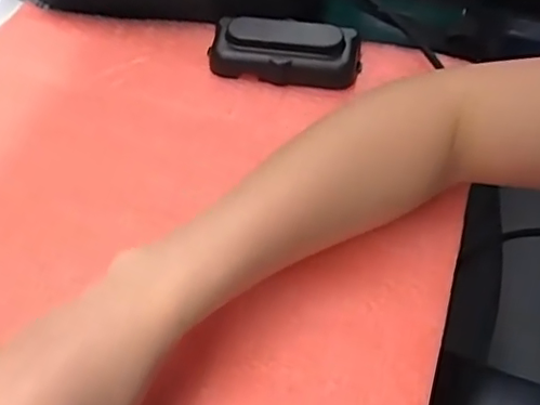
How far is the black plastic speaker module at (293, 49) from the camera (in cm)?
44.1
